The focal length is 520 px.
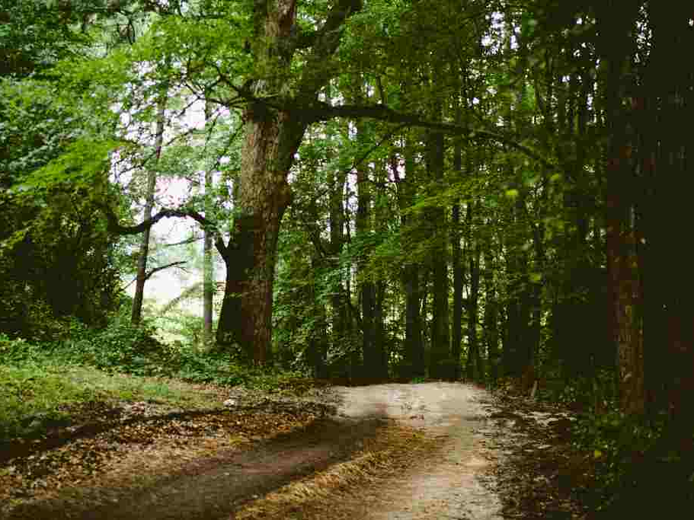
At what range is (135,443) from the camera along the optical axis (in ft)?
22.3

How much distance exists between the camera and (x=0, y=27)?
1391 cm

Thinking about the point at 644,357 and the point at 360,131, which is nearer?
the point at 644,357

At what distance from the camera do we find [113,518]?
4826 millimetres

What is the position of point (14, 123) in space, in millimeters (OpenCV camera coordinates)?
(-7307, -3001, 11591)

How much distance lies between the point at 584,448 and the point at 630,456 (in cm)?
180

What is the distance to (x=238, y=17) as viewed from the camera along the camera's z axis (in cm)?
1094

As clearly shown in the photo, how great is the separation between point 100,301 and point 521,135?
51.0 ft

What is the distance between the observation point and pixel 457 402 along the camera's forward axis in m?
13.1

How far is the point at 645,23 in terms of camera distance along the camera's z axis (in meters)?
5.49

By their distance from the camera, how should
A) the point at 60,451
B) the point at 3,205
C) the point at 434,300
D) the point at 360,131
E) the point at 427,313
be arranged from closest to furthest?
the point at 60,451, the point at 3,205, the point at 360,131, the point at 434,300, the point at 427,313

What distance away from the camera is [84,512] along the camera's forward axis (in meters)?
4.89

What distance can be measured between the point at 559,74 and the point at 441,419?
7.73 metres

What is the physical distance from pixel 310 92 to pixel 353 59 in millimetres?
885

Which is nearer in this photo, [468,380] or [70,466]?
[70,466]

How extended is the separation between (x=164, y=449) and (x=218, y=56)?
6.18 metres

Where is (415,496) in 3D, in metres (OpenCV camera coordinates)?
(0.82, 2.82, 6.24)

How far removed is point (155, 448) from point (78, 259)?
11143mm

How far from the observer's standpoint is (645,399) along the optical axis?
544 centimetres

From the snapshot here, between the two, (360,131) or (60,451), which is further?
(360,131)

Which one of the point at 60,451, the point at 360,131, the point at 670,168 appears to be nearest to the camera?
the point at 670,168

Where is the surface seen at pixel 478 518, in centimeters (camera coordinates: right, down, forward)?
(137, 268, 542)

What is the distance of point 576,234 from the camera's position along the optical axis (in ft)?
19.9
